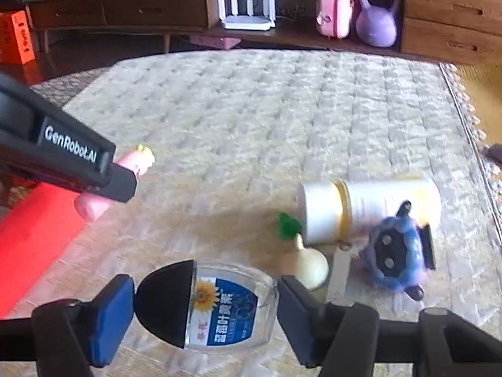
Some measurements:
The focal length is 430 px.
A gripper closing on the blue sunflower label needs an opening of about 0.8 inches.
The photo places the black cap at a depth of 5.2 inches.
